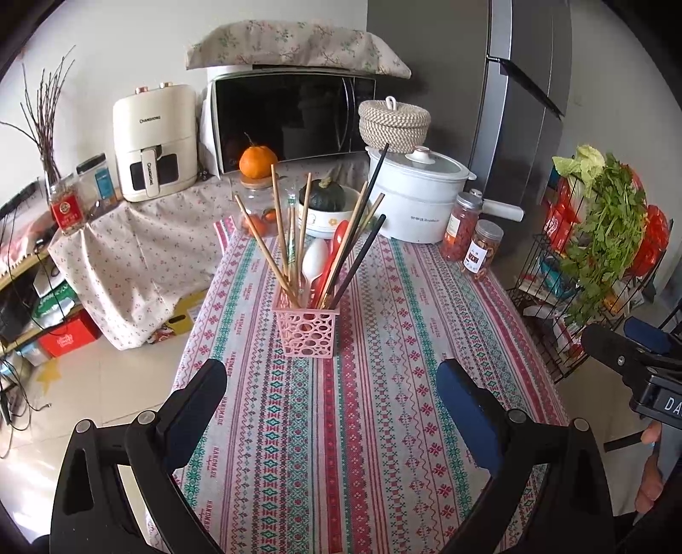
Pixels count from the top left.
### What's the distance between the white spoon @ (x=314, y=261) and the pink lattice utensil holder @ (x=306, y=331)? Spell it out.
four inches

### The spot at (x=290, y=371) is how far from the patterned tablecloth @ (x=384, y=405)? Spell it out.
five inches

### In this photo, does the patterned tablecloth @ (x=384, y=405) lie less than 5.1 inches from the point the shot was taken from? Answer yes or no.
no

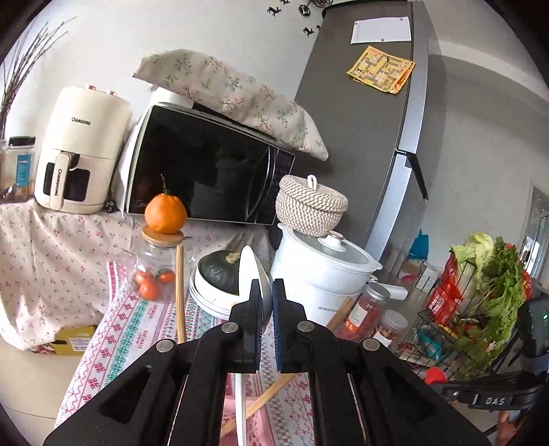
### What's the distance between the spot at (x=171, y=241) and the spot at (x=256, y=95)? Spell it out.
sixteen inches

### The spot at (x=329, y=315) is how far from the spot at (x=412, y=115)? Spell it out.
twenty-seven inches

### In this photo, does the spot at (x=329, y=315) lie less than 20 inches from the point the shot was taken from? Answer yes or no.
yes

